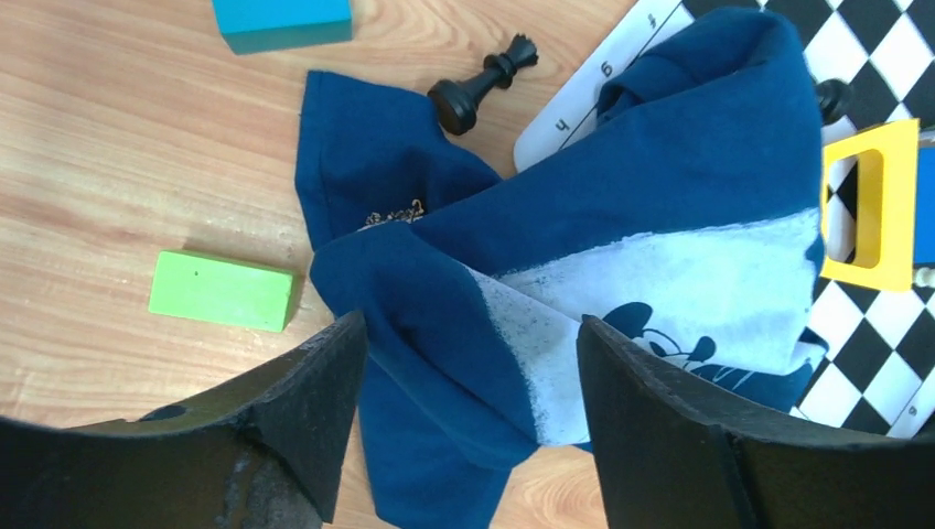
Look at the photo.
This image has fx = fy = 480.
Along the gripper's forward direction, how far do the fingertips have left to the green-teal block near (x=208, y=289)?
0.029 meters
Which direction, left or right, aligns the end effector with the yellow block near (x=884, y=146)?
right
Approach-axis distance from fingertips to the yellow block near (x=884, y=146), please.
0.132 meters
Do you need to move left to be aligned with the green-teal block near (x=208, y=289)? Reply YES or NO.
YES
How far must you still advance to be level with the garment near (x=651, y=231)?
0.047 meters
